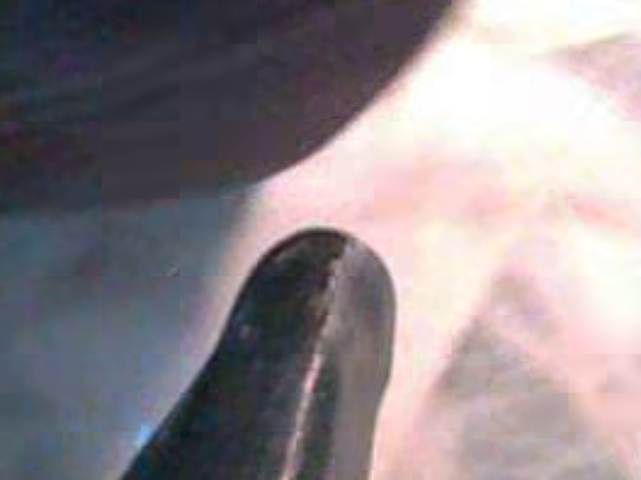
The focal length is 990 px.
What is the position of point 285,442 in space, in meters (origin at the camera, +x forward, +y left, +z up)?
(0.066, 0.002, -0.013)

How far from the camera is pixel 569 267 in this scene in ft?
2.162

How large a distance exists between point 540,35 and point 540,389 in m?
0.244

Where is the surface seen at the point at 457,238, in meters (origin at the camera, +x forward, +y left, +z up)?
(0.661, -0.094, 0.001)

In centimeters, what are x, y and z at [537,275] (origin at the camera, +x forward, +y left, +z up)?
(65.9, -14.9, -2.4)

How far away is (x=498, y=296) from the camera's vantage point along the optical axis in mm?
658

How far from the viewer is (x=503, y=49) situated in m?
0.664

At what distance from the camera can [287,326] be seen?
0.078 meters

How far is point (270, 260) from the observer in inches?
3.57

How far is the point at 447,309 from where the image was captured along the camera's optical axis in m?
0.657

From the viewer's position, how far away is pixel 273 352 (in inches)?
2.93

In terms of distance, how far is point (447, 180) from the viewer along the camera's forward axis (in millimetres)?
663

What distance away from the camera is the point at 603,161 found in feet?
2.173

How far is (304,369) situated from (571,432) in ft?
2.009
